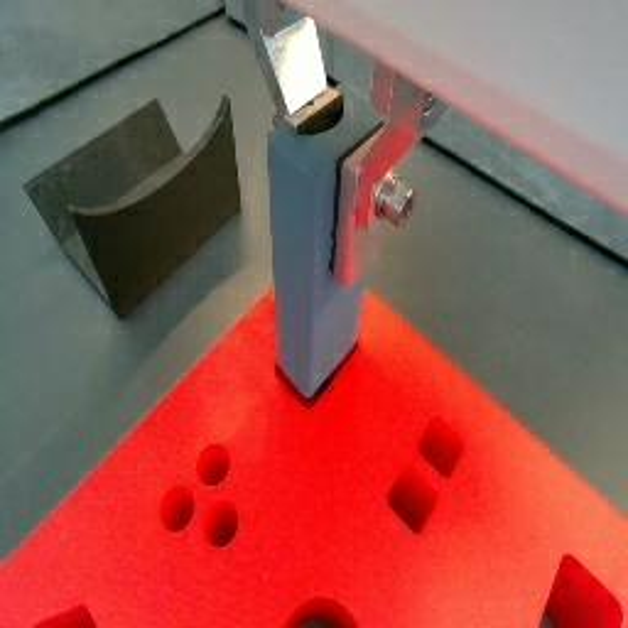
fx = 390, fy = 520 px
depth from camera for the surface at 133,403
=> 241 mm
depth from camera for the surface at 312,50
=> 126 mm
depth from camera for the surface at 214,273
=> 293 mm
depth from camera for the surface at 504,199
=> 340 mm
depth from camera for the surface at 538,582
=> 155 mm
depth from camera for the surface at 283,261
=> 154 mm
